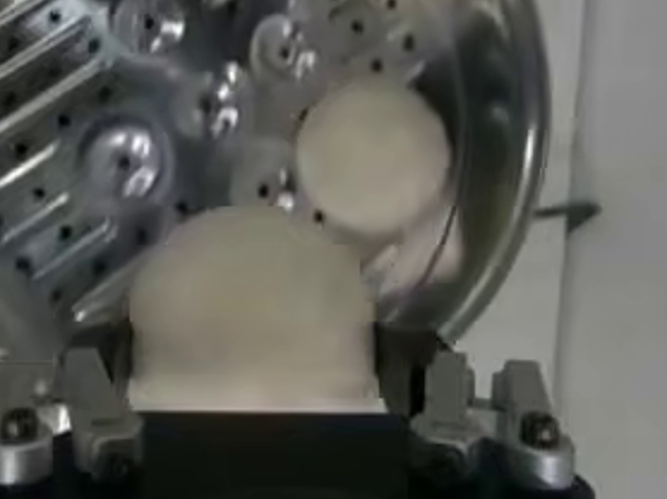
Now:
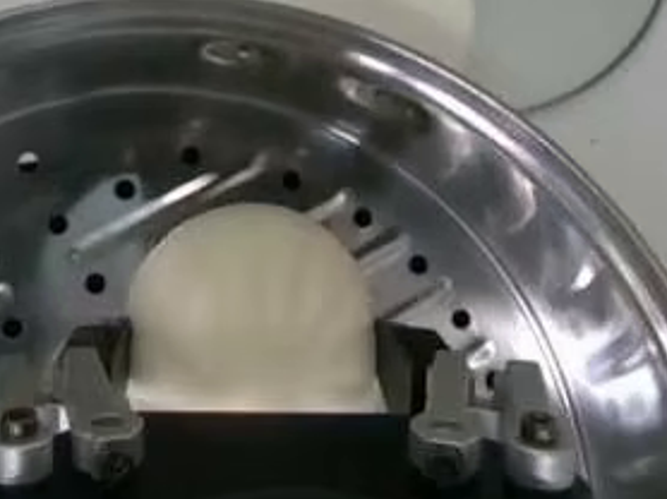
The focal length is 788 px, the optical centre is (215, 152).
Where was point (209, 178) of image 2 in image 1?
out of view
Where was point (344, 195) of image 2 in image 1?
out of view
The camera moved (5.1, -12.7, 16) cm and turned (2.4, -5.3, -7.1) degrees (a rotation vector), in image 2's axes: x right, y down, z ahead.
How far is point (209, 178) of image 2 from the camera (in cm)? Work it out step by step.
Match in image 1: out of view, so can't triangulate
Depth ≈ 26.9 cm
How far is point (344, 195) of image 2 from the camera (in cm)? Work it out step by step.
Match in image 1: out of view, so can't triangulate
Depth ≈ 27.1 cm
